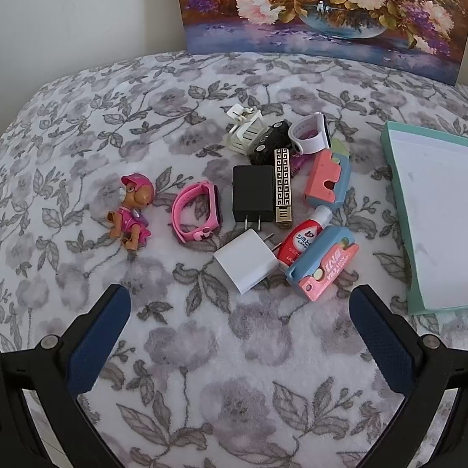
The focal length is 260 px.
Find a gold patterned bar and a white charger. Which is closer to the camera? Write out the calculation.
Gold patterned bar: at (283, 192), depth ≈ 24.9 cm
White charger: at (245, 259), depth ≈ 21.6 cm
Depths: 21.6 < 24.9
Answer: white charger
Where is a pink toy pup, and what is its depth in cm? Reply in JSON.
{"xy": [129, 211], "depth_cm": 25.5}
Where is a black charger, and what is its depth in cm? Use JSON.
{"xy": [251, 192], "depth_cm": 24.8}
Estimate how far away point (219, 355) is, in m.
0.200
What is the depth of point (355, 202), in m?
0.261
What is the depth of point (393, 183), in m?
0.256
